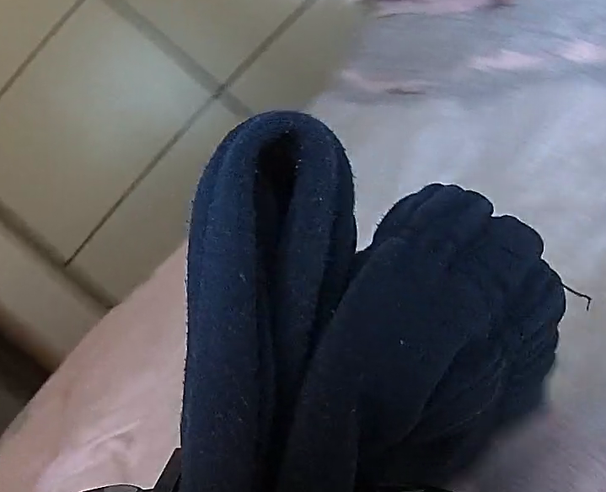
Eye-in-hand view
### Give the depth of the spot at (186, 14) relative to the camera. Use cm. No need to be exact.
195 cm.

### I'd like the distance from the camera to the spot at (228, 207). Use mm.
107 mm.

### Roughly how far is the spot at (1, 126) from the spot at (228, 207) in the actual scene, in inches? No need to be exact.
84 in.

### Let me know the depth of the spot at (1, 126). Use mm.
1936 mm.

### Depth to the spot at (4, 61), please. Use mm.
1892 mm.

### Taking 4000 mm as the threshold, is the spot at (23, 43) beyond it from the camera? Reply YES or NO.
NO.

